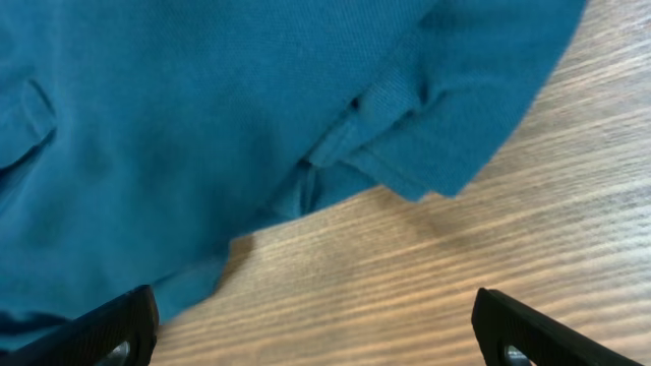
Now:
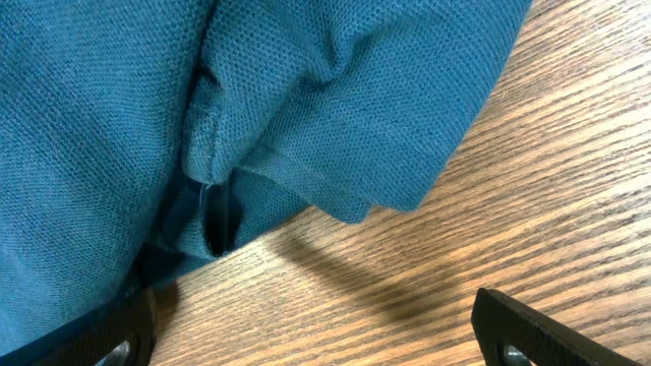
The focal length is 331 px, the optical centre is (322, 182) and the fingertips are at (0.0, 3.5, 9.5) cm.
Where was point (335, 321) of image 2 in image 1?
[376, 272]
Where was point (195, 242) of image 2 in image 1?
[291, 206]
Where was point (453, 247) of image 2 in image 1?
[468, 226]
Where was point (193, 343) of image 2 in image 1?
[258, 283]
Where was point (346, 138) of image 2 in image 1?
[421, 149]
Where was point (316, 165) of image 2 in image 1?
[397, 163]
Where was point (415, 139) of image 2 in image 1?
[465, 154]
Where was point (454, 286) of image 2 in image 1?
[464, 252]
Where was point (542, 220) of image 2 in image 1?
[528, 213]
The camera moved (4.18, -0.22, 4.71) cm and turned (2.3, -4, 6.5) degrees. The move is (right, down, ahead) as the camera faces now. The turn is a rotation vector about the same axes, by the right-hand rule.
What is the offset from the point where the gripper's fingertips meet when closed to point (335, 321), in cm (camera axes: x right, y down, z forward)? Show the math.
Same point in image 1: (376, 272)
Lens distortion: small
Corrected for the turn = (376, 272) rotated by (-2.3, 4, -6.5) degrees = (412, 280)
Parallax in x = 412 - 335 = 77 px
Pixels from centre = 412 - 322 = 90 px
Depth = (focal length × move right - pixels from centre × move ahead) / parallax = (331 × 4.18 - 90 × 4.71) / 77 = (1383.58 - 423.9) / 77 = 959.68 / 77 = 12.5 cm
Right of the camera = (x - centre x) × depth / focal length = (335 - 322) × 12.5 / 331 = 0.5 cm
Down from the camera = (y - centre y) × depth / focal length = (321 - 182) × 12.5 / 331 = 5.2 cm
Offset = (right, down, depth) - fingertips = (0.5, 5.2, 12.5) - (0.0, 3.5, 9.5) = (0.5, 1.7, 3.0) cm
If I closed now, would that point be between the fingertips? no
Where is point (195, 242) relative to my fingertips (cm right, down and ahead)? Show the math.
Same point in image 1: (291, 206)
Lens distortion: small
Corrected for the turn = (291, 206) rotated by (-2.3, 4, -6.5) degrees = (318, 221)
Parallax in x = 318 - 195 = 123 px
Pixels from centre = 318 - 322 = -4 px
Depth = (focal length × move right - pixels from centre × move ahead) / parallax = (331 × 4.18 - (-4) × 4.71) / 123 = (1383.58 - (-18.84)) / 123 = 1402.42 / 123 = 11.4 cm
Right of the camera = (x - centre x) × depth / focal length = (195 - 322) × 11.4 / 331 = -4.4 cm
Down from the camera = (y - centre y) × depth / focal length = (242 - 182) × 11.4 / 331 = 2.1 cm
Offset = (right, down, depth) - fingertips = (-4.4, 2.1, 11.4) - (0.0, 3.5, 9.5) = (-4.4, -1.4, 1.9) cm
If I closed now, would that point be between the fingertips? no
